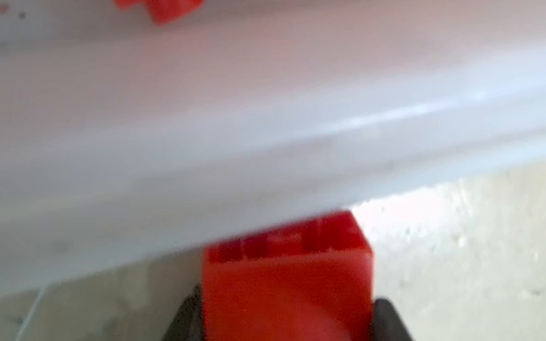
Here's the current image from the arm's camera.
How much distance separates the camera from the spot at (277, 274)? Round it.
3 inches
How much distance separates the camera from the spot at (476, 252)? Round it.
5 inches
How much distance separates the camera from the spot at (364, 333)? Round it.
4 inches
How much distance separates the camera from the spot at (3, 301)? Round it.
4 inches
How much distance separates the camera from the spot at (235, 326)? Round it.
3 inches
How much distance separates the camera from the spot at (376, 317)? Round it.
4 inches
